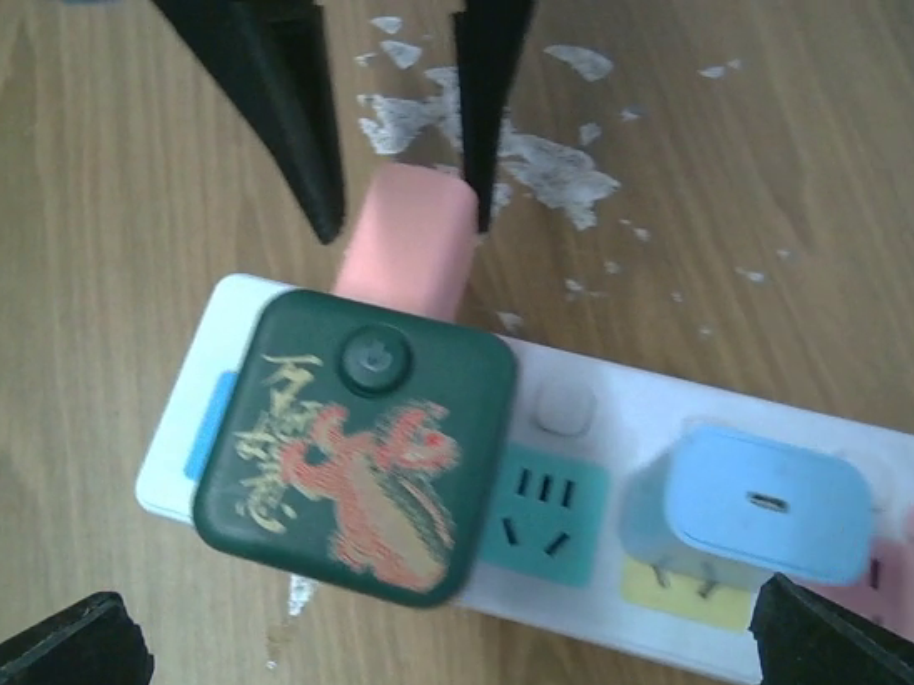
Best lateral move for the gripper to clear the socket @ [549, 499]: left.
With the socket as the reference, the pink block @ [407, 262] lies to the left in the picture.
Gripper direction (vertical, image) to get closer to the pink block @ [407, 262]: up.
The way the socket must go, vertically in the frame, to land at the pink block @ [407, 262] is up.
